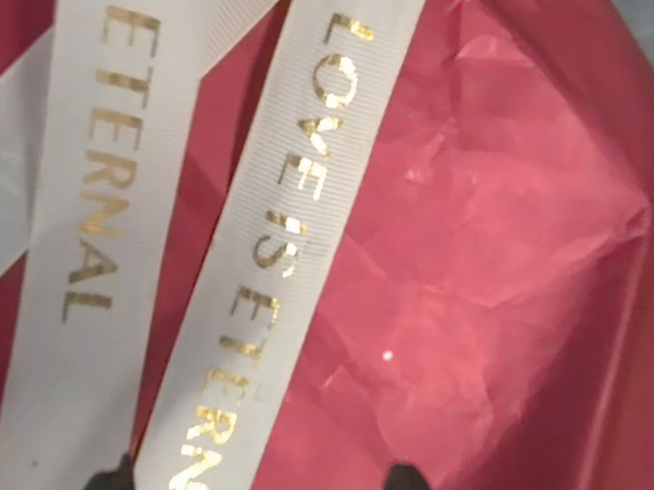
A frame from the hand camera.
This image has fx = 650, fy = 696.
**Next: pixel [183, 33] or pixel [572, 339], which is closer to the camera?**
pixel [183, 33]

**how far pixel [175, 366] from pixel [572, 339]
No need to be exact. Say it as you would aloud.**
eighty-four millimetres

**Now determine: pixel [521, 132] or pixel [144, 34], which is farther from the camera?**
pixel [521, 132]

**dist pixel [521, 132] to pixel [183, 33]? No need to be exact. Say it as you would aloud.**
seventy-two millimetres

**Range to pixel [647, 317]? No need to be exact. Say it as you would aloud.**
one hundred fifty-three millimetres

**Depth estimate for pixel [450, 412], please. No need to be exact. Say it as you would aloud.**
one hundred forty-eight millimetres

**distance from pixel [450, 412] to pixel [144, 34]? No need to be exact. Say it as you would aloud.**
ninety-seven millimetres

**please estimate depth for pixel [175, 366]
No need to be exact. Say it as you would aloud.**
one hundred thirty millimetres

